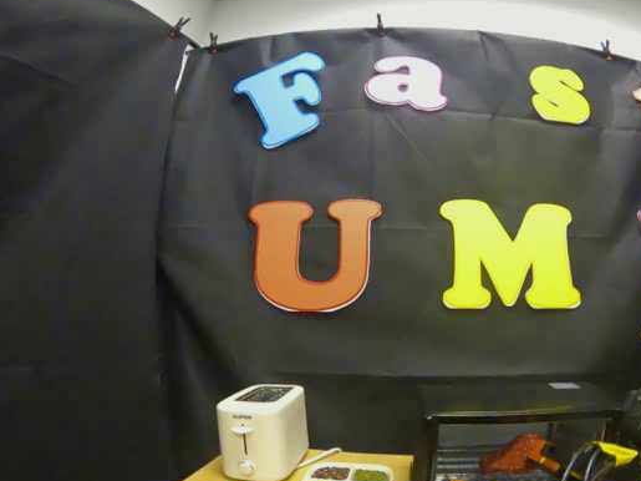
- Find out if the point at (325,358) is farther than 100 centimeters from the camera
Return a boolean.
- False
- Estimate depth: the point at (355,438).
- Close to 80 centimeters.
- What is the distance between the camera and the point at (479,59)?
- Around 104 centimeters.
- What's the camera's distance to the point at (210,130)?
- Maybe 105 centimeters.
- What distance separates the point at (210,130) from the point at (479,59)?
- Close to 82 centimeters.
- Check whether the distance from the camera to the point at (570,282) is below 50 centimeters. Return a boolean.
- False
